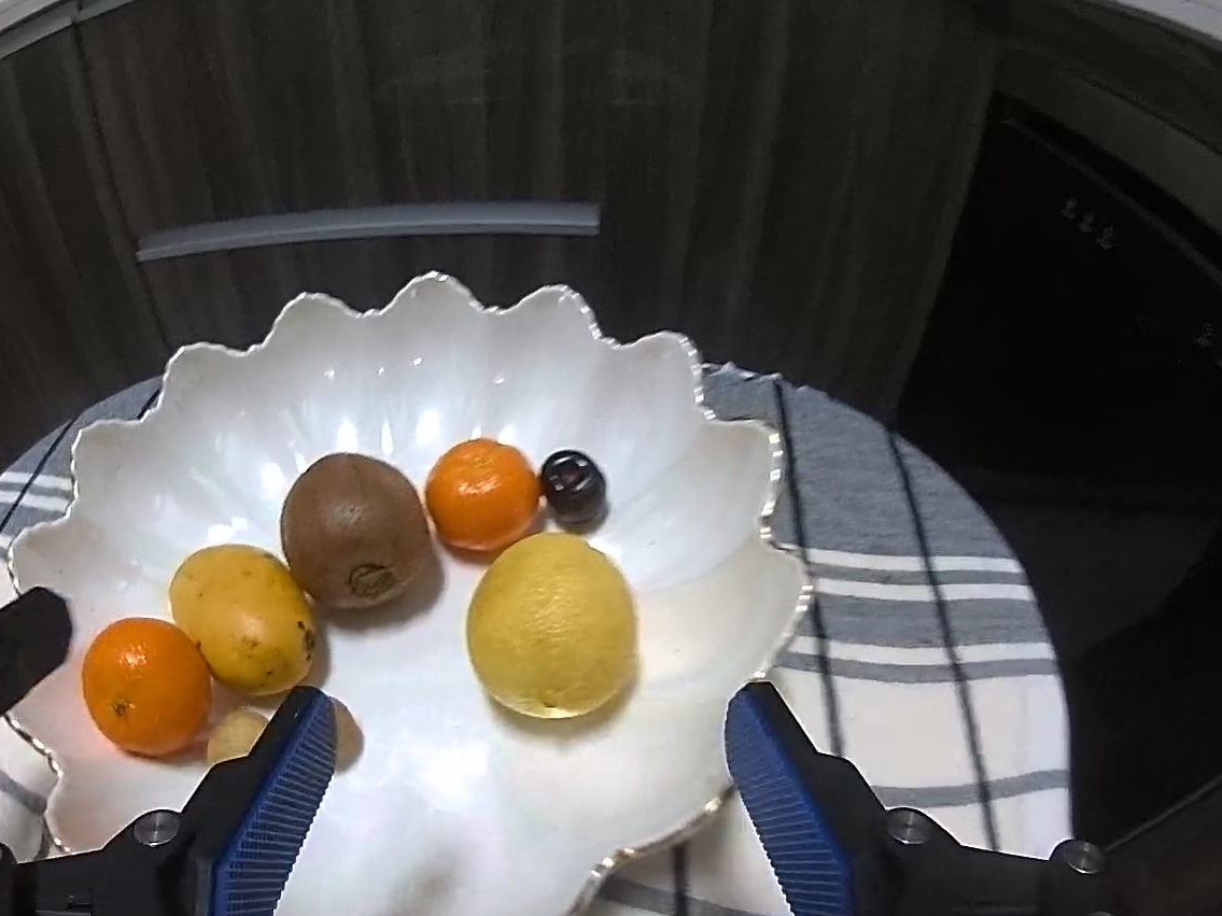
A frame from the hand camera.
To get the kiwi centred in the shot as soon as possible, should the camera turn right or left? left
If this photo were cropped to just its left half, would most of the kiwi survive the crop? yes
